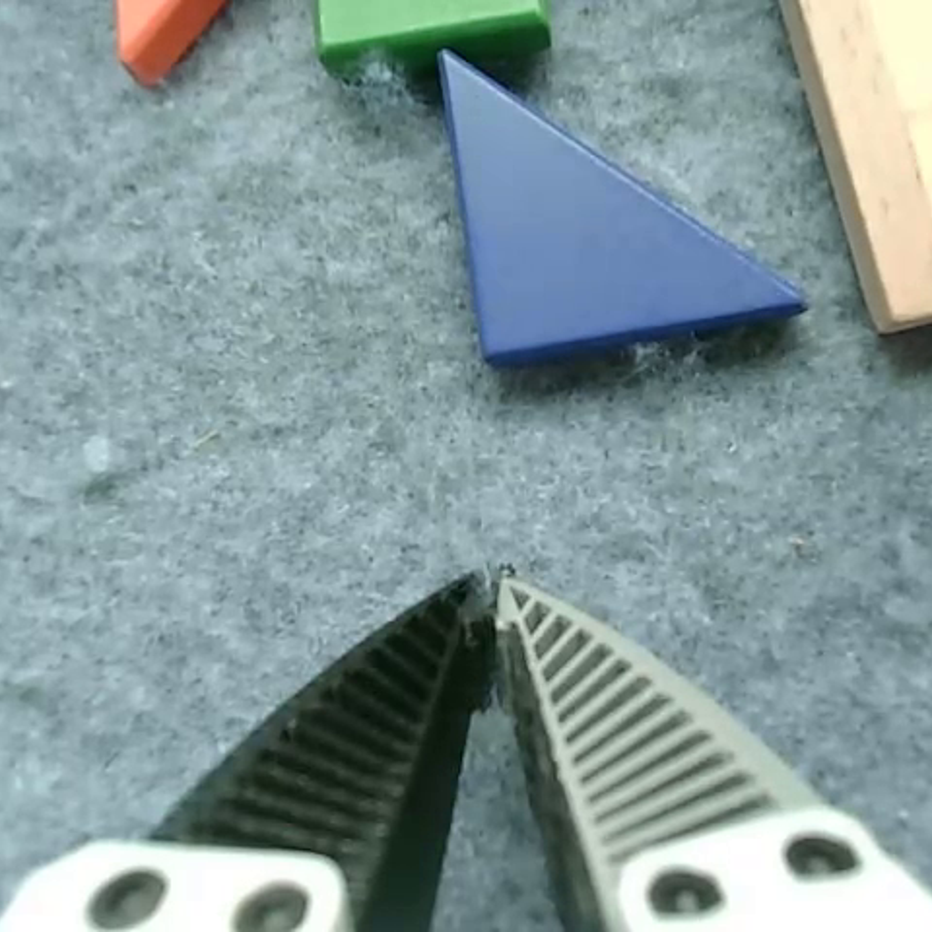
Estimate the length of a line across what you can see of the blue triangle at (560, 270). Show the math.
True span ≈ 3.3 cm
Opposite edges: (495, 366), (626, 174)
Span in the image = sqrt((626 - 495)^2 + (366 - 174)^2) = 232 px
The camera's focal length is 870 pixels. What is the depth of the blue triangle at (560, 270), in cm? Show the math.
Distance = focal length * true span / span in the image = 870 * 3.3 / 232 = 12.4 cm
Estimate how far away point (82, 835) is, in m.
0.139
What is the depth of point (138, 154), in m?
0.143
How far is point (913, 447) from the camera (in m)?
0.130
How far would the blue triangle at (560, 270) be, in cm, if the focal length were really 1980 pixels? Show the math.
Distance = focal length * true span / span in the image = 1980 * 3.3 / 232 = 28.2 cm
